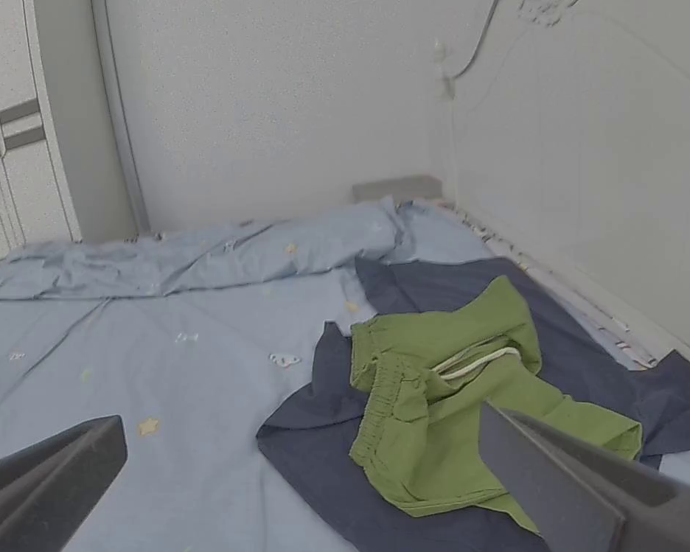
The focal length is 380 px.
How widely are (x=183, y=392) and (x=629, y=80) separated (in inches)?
32.05

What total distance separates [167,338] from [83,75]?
152.1cm

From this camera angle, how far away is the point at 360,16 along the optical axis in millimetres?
1582

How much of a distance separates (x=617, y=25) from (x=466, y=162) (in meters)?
0.742

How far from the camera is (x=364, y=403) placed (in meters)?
0.500

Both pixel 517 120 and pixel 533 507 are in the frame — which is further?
pixel 517 120

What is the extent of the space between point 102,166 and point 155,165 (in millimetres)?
291

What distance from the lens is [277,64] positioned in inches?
64.53

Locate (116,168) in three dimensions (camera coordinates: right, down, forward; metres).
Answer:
(-1.165, -0.536, 1.682)

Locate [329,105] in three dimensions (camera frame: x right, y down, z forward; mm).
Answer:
(-61, -823, 1741)

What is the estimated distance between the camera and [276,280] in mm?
921

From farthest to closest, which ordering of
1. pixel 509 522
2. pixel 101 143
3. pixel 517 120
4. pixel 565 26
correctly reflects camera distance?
pixel 101 143 > pixel 517 120 > pixel 565 26 > pixel 509 522

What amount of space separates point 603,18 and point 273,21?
5.145 ft

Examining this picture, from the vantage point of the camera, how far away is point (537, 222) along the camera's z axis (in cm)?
81.8

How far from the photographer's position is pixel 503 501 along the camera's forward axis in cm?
33.4

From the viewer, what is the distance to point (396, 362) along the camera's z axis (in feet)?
1.455

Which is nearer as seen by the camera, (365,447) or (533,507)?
(533,507)

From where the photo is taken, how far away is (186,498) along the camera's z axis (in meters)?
0.377

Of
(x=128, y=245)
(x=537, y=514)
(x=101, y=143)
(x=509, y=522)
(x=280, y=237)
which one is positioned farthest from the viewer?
(x=101, y=143)

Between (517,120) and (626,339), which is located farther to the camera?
(517,120)

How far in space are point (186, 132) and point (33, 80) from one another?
2.540 ft

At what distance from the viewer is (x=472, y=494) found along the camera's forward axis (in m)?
0.338

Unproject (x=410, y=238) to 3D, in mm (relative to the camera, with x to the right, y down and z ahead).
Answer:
(179, -99, 1030)
